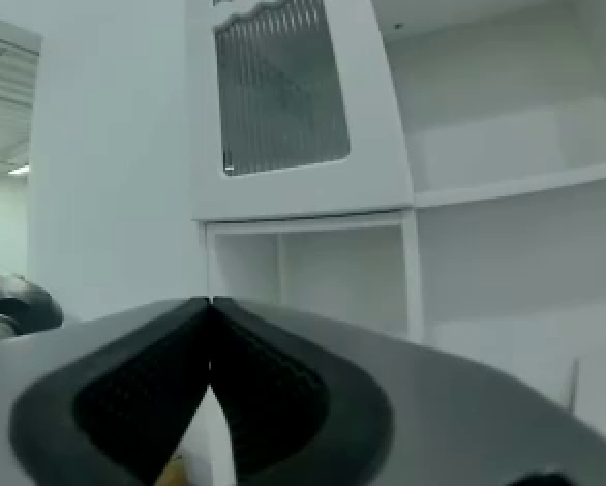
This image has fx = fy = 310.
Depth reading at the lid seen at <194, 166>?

not in this picture

